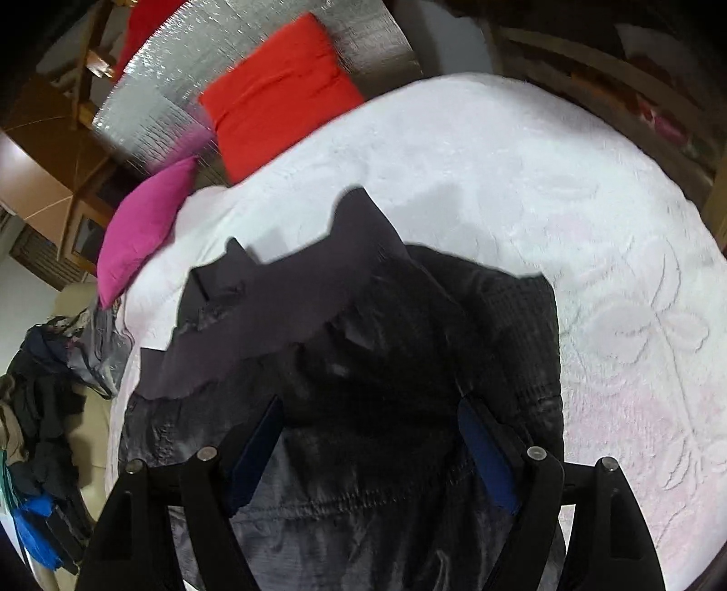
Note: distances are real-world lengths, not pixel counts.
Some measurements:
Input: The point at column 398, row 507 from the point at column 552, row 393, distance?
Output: 8.3 cm
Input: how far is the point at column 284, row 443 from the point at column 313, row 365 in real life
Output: 4.5 cm
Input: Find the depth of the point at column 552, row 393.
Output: 9.9 cm
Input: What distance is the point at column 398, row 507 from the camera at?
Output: 10.2 cm
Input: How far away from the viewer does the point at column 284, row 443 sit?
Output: 12.6 cm
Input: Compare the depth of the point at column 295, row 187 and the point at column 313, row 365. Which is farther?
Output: The point at column 295, row 187
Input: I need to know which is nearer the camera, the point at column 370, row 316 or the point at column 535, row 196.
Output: The point at column 370, row 316
